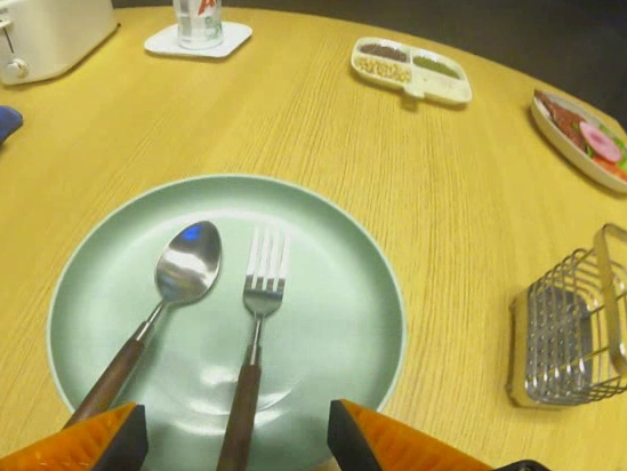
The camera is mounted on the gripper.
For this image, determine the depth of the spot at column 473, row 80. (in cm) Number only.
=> 45.9
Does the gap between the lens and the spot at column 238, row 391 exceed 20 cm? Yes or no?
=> No.
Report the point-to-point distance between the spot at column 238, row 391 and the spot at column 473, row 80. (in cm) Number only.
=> 52.5
